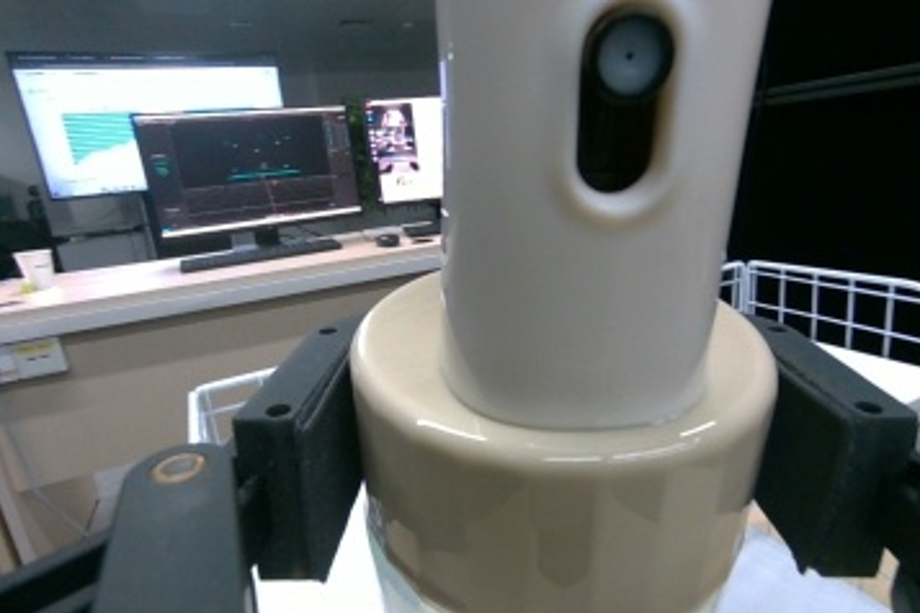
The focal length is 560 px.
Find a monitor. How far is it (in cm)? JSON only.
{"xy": [251, 171], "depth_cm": 162.0}
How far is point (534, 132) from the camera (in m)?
0.054
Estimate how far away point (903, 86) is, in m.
1.001
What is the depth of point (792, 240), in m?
1.286
